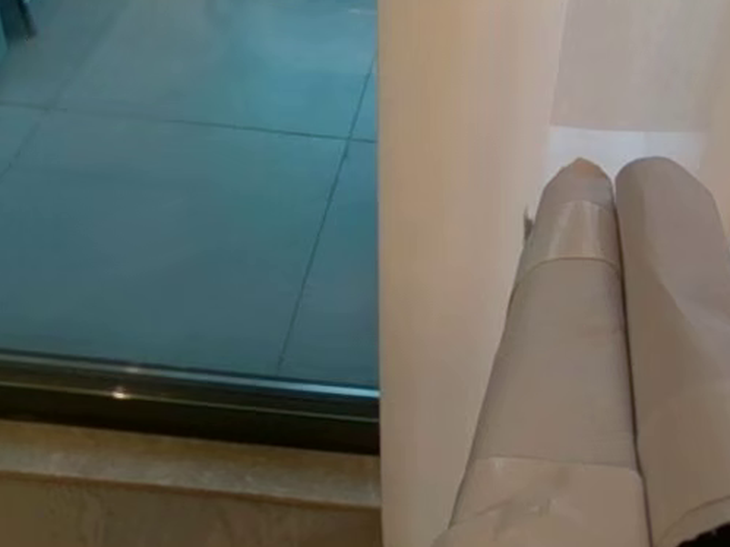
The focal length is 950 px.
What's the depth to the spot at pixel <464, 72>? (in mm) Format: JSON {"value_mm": 639}
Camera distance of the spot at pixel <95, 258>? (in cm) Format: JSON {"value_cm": 127.8}
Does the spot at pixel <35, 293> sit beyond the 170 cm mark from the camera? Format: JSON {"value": false}
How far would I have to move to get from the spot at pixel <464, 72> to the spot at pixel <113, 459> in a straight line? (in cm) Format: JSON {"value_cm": 94.3}
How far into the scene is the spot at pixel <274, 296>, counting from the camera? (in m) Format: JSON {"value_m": 1.251}
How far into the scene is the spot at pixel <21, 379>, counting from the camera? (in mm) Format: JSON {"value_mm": 1434}
